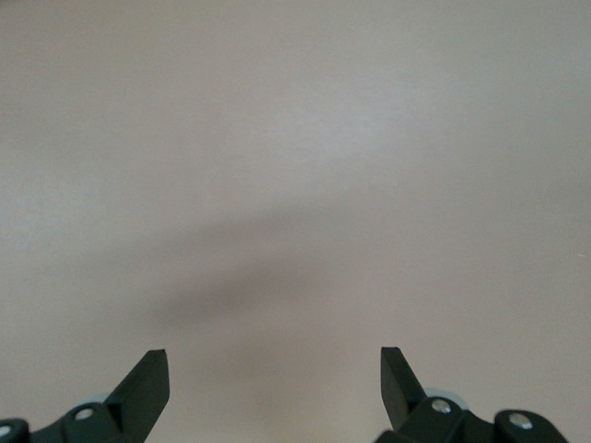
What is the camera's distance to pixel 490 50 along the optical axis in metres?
0.525

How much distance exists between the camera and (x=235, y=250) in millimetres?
574

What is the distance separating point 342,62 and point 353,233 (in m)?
0.258

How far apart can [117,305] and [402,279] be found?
0.465 metres

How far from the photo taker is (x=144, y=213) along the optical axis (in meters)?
0.569

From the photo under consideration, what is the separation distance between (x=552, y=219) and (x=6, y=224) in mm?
864

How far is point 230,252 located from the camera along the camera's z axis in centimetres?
57.5

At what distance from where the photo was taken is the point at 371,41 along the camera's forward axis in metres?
0.527

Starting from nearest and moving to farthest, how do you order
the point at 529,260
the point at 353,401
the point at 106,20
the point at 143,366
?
1. the point at 143,366
2. the point at 106,20
3. the point at 529,260
4. the point at 353,401

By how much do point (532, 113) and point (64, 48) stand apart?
708 mm

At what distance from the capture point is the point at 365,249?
57.0 centimetres

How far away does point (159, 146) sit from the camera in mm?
554

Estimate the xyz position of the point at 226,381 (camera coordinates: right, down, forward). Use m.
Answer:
(-0.117, 0.271, 0.606)

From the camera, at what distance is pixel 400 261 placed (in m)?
0.572

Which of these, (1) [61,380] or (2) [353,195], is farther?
(1) [61,380]

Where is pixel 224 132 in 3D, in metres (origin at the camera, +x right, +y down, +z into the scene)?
(-0.108, -0.135, 0.550)

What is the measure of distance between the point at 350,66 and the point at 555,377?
60.8 centimetres

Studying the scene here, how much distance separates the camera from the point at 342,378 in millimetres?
601

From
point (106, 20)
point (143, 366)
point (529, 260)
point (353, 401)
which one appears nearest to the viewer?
point (143, 366)

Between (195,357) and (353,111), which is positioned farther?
(195,357)

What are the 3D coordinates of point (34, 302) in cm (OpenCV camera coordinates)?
(-43.0, 13.3, 59.1)

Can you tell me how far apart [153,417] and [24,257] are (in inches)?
23.27

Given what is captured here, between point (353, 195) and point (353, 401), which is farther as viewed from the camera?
point (353, 401)
